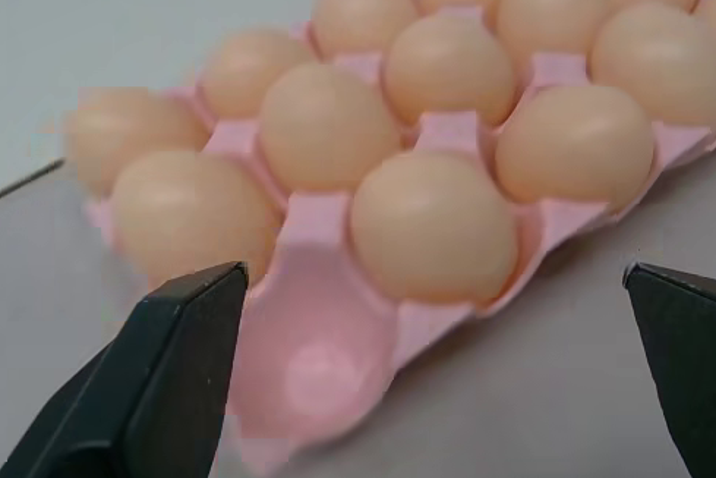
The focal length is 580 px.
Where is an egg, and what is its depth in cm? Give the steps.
Location: (432, 228)
Endpoints: (350, 227), (516, 227)
Span in the image = 516 - 350 = 166 px
Physical span ≈ 4.1 cm
Depth = focal length · physical span / span in the image = 580 · 4.1 / 166 = 14.3 cm
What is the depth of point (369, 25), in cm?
19.5
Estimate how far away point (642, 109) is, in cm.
16.4
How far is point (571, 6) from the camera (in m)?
0.184
